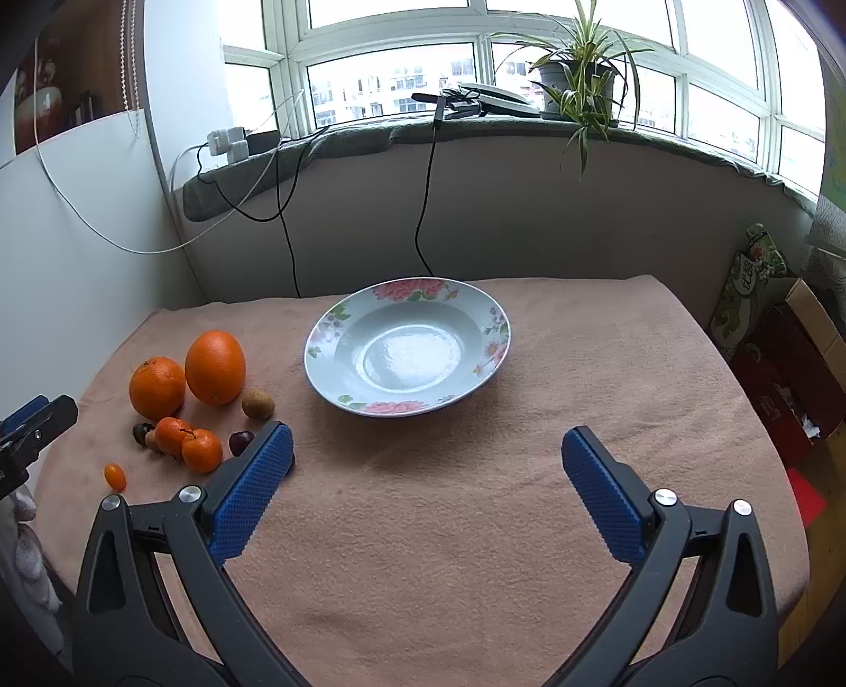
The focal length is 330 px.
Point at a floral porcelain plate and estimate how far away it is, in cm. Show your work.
Location: (328, 323)
Edge pixels: (303, 363), (511, 331)
Size in the image = √((511 − 303)² + (363 − 331)²) = 210 px
Actual size ≈ 17.7 cm
Distance = focal length × actual size ÷ size in the image = 330 × 17.7 ÷ 210 = 27.8 cm
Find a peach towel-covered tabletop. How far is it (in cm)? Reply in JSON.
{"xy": [423, 529], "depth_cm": 17.3}
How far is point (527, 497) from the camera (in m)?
0.180
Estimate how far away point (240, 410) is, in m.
0.266
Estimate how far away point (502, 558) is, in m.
0.151
